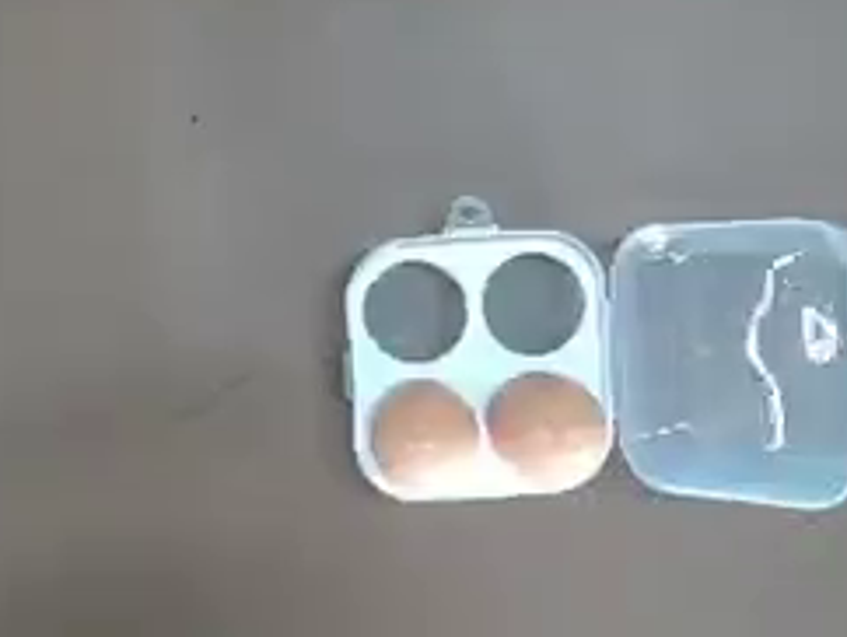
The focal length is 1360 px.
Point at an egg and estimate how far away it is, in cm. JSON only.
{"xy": [544, 418], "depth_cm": 52.6}
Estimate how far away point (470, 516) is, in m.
0.572
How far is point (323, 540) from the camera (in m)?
0.574
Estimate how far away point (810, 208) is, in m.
0.559
